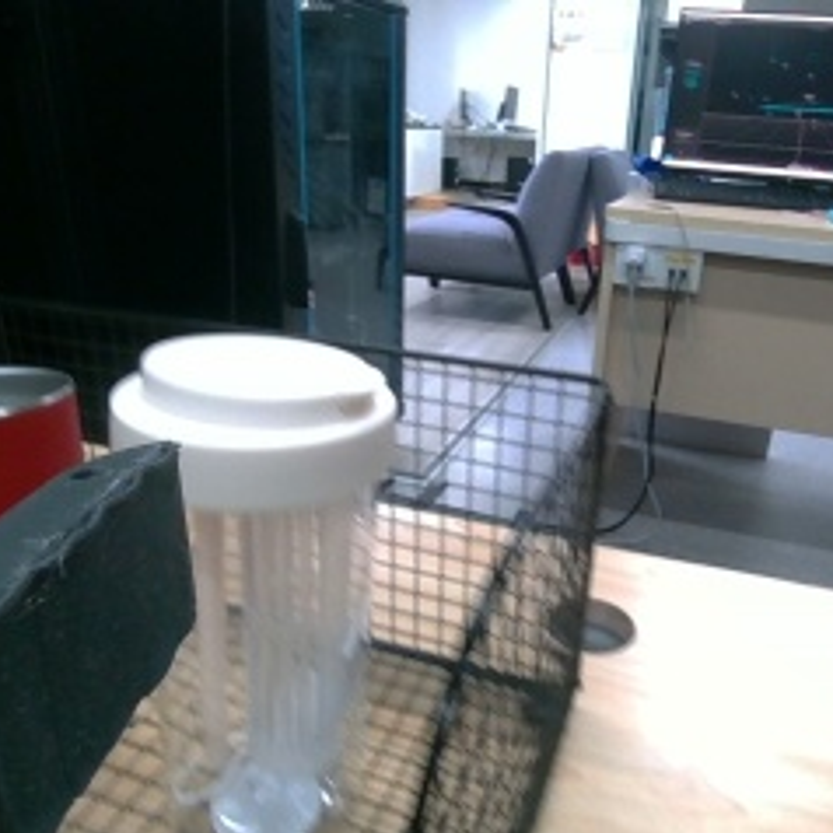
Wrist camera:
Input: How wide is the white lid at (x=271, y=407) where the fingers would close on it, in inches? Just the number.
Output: 3.2
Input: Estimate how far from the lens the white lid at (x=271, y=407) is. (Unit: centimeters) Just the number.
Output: 21.4
